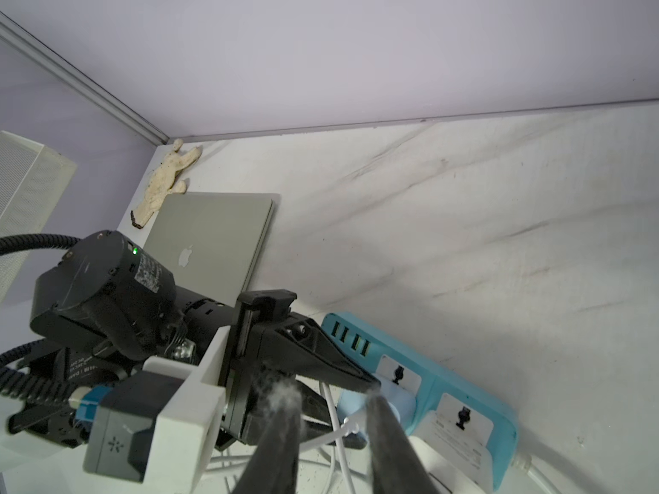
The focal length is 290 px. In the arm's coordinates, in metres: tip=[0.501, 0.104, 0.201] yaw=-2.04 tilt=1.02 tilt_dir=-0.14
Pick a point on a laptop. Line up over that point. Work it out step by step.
Laptop: at (208, 231)
Going straight down, the gripper lands at: (420, 413)
Gap right in the image ≈ -0.314 m
Gap up in the image ≈ 0.241 m
Image right, in the arm's axes = (cos(yaw), sin(yaw)) = (cos(-2.04), sin(-2.04)) = (-0.452, -0.892)
Image up, in the arm's axes = (-sin(yaw), cos(yaw)) = (0.892, -0.452)
Move = gap right × image right + gap up × image up = -0.314 × (-0.452, -0.892) + 0.241 × (0.892, -0.452) = (0.357, 0.171) m
Target = tip + move = (0.501, 0.104) + (0.357, 0.171) = (0.858, 0.275) m
Length of the move = √(0.357² + 0.171²) = 0.396 m
Lined up before moving (within 0.02 m)? 0.396 ≥ 0.02, so no
